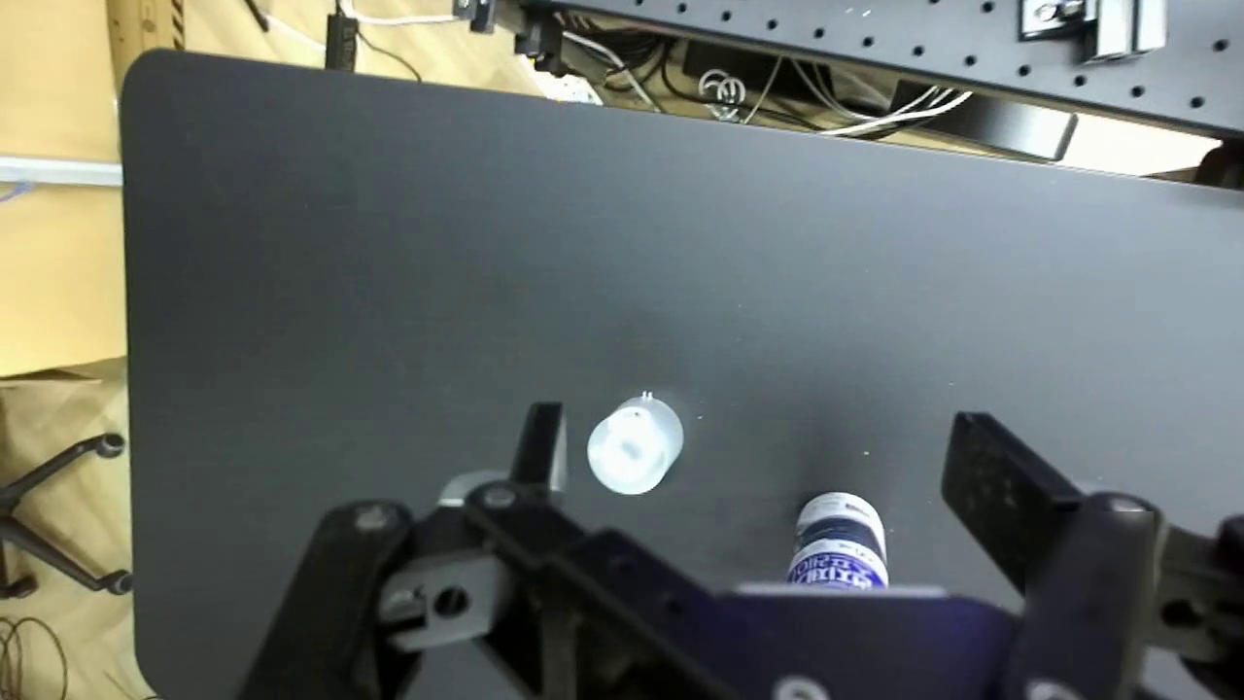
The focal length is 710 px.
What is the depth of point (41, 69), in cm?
111.5
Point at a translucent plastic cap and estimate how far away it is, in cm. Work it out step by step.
Position in the image: (637, 436)
Opposite edges: (600, 481), (672, 409)
Size in the image = sqrt((672 - 600)^2 + (481 - 409)^2) = 102 px
Physical size: about 7.7 cm
Depth = focal length * physical size / size in the image = 710 * 7.7 / 102 = 53.6 cm
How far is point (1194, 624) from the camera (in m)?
0.113
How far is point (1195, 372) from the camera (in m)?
0.441
